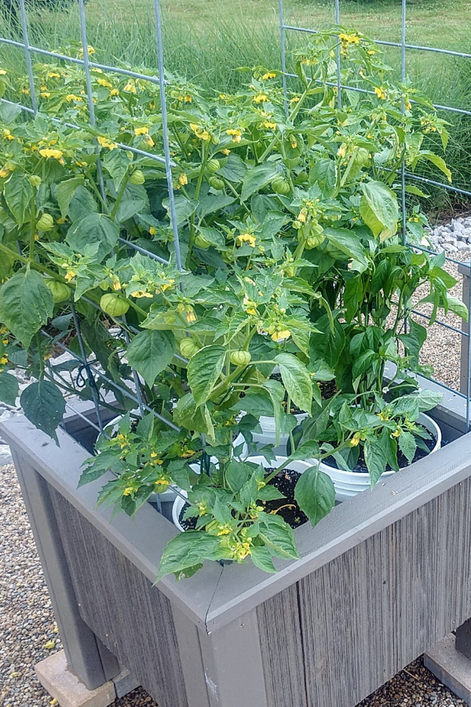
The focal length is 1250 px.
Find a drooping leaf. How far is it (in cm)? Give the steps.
Pixel: (43, 406)
Opposite edges: (35, 382), (56, 440)
Size in pixels = sqrt((56 - 35)^2 + (440 - 382)^2) = 62 px
Actual size ≈ 11.7 cm
Depth = focal length * actual size / size in pixels = 1250 * 11.7 / 62 = 235.9 cm
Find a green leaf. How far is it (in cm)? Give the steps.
Pixel: (188, 552)
Opposite edges: (158, 566), (220, 538)
Size in pixels = sqrt((220 - 158)^2 + (566 - 538)^2) = 68 px
Actual size ≈ 11.1 cm
Depth = focal length * actual size / size in pixels = 1250 * 11.1 / 68 = 204.0 cm
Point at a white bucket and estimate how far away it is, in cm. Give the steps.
Pixel: (363, 478)
Opposite edges: (336, 488), (438, 428)
Size in pixels = sqrt((438 - 336)^2 + (488 - 428)^2) = 118 px
Actual size ≈ 23.2 cm
Depth = focal length * actual size / size in pixels = 1250 * 23.2 / 118 = 245.8 cm
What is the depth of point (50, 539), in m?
2.696
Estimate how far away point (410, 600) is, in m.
2.502
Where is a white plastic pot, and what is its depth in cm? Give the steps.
Pixel: (255, 461)
Opposite edges: (172, 511), (308, 463)
Size in pixels = sqrt((308 - 172)^2 + (511 - 463)^2) = 144 px
Actual size ≈ 29.5 cm
Depth = focal length * actual size / size in pixels = 1250 * 29.5 / 144 = 256.1 cm
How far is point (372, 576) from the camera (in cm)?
239.1
